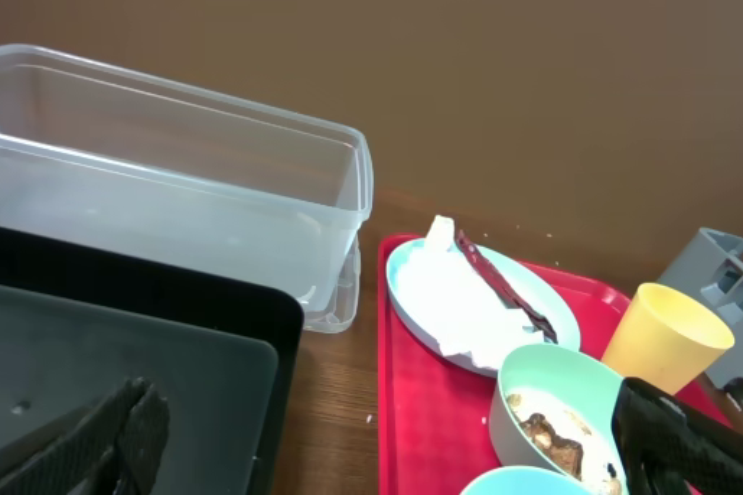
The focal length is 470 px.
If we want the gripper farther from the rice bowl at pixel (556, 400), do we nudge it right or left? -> Left
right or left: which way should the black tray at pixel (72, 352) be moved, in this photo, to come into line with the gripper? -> Right
